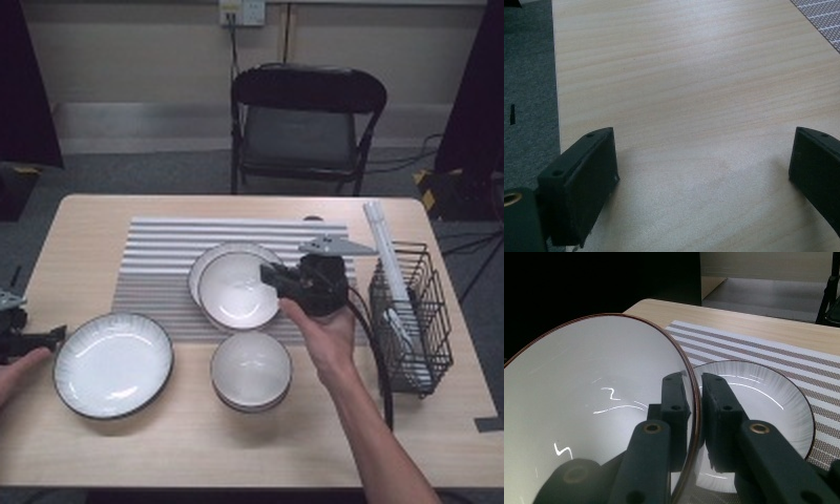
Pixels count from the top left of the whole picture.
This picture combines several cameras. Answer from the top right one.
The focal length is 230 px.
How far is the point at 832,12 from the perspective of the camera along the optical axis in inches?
6.17

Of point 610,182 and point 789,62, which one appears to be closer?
point 610,182

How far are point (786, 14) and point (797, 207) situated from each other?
0.133m

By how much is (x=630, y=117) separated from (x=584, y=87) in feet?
0.112

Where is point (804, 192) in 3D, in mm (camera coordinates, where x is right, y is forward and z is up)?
(54, 89, -27)

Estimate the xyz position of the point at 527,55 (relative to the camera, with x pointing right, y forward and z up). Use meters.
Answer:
(-0.686, 1.107, 0.338)

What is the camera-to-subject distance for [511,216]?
5.1cm

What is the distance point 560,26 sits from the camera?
0.514 ft

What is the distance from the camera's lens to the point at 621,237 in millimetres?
92

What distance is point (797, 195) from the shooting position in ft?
0.317

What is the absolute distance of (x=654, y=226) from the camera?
3.68 inches

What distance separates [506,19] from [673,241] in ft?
5.156

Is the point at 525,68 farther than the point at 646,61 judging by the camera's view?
Yes

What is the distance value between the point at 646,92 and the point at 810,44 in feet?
0.357

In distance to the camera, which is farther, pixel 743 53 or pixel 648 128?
pixel 743 53

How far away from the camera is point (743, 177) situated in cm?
10.2

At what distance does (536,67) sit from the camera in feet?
3.499
